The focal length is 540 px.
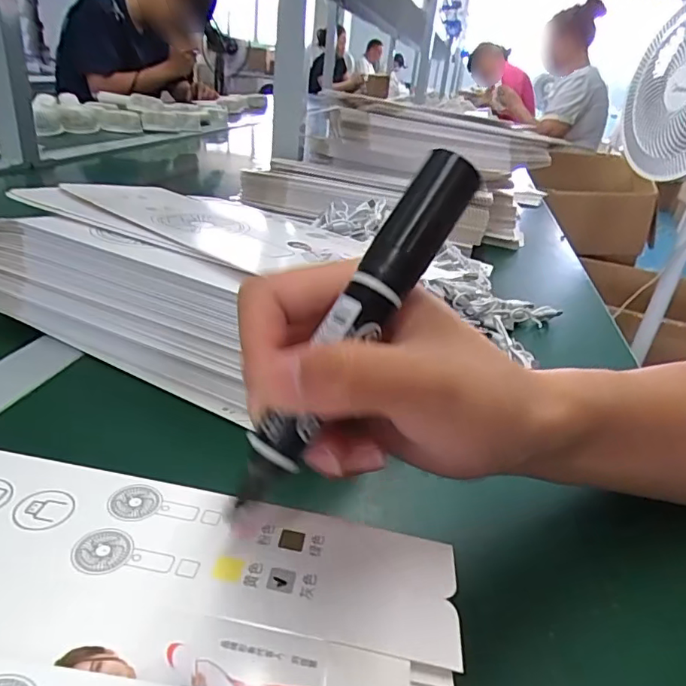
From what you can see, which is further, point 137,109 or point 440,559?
point 137,109

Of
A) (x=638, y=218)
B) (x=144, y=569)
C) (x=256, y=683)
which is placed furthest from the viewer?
(x=638, y=218)

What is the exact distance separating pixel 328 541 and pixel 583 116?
2.403 metres

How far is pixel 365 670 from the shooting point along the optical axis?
14.3cm

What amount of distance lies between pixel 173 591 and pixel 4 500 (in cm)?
6.5

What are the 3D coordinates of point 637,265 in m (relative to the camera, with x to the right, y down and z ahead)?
(0.980, -0.257, 1.799)

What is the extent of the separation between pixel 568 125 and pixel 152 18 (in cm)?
159.4

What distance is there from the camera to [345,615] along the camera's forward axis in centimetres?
15.5

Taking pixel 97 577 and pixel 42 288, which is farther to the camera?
pixel 42 288

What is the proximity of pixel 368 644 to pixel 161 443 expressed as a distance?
0.197 metres

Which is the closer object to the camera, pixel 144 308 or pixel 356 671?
pixel 356 671

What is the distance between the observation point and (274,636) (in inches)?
5.74

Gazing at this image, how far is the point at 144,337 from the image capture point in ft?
1.084

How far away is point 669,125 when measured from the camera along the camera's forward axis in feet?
3.423

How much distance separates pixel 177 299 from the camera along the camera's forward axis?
313 millimetres

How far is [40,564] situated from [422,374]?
0.397 ft

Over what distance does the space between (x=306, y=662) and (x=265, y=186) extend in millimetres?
552

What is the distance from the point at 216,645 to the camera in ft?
0.461

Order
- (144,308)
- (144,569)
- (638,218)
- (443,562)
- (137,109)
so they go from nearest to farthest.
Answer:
(144,569) → (443,562) → (144,308) → (137,109) → (638,218)

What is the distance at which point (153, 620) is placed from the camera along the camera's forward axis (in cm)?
14.4

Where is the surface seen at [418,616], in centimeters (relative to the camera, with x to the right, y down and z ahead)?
(2.2, 8.1, 16.0)

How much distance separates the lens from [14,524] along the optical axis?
163mm

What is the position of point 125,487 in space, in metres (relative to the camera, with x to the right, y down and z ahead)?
(-0.074, 0.049, 0.183)
